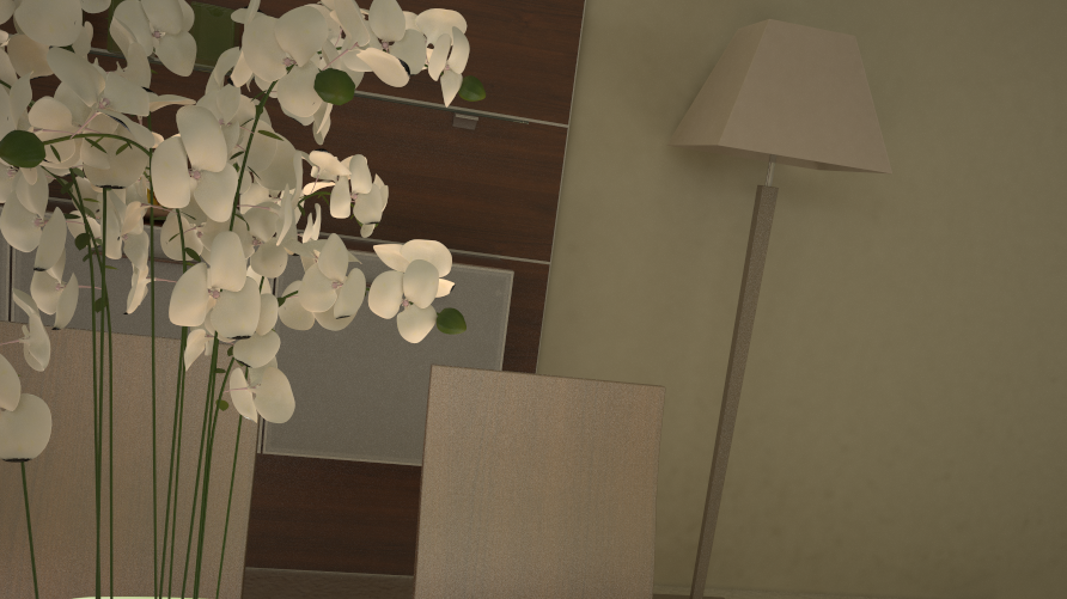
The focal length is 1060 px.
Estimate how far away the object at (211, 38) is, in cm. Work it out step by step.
Opposite edges: (212, 5), (212, 66)
True size ≈ 16.0 cm
Size in pixels = 66 − 5 = 61 px
Distance = focal length × true size / size in pixels = 1060 × 16.0 / 61 = 278.0 cm
